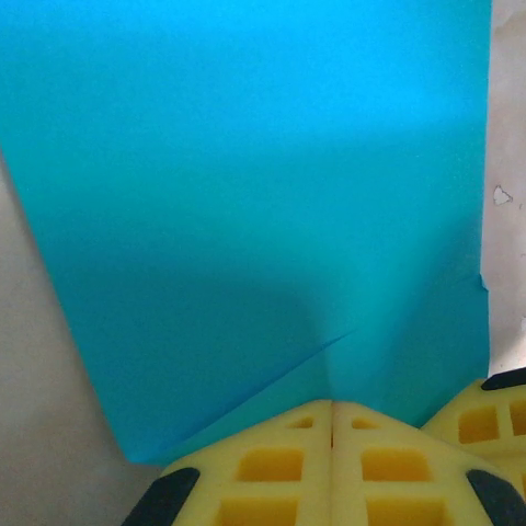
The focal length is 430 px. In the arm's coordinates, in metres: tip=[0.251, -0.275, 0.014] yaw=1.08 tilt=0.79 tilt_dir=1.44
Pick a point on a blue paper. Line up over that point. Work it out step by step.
Blue paper: at (249, 178)
Spot straight below the gripper: (328, 421)
Gap right in the image ≈ -0.018 m
Gap up in the image ≈ 0.053 m
Image right, in the arm's axes = (cos(yaw), sin(yaw)) = (cos(1.08), sin(1.08)) = (0.471, 0.882)
Image up, in the arm's axes = (-sin(yaw), cos(yaw)) = (-0.882, 0.471)
Move = gap right · image right + gap up · image up = -0.018 · (0.471, 0.882) + 0.053 · (-0.882, 0.471) = (-0.055, 0.009) m
New position = tip + move = (0.251, -0.275) + (-0.055, 0.009) = (0.196, -0.266) m
Length of the move = √((-0.055)² + 0.009²) = 0.056 m
Lined up before the move (within 0.02 m)? 0.056 ≥ 0.02, so no
